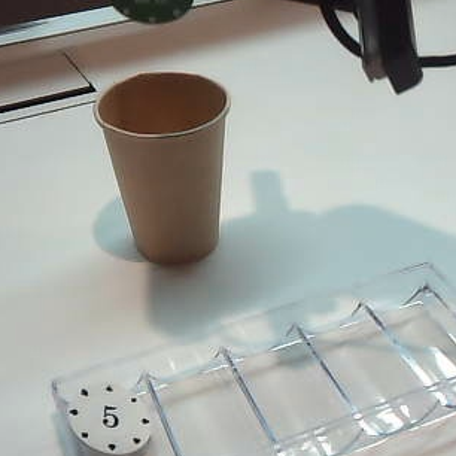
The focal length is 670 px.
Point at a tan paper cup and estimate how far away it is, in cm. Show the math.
Pixel: (161, 121)
Edges: (161, 73), (161, 263)
Size in the image = 263 - 73 = 190 px
Actual size ≈ 11.1 cm
Depth = focal length * actual size / size in the image = 670 * 11.1 / 190 = 39.1 cm
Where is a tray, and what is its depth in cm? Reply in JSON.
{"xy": [297, 386], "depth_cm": 33.3}
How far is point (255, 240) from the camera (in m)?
0.423
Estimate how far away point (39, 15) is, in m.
0.651
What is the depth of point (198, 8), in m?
0.733
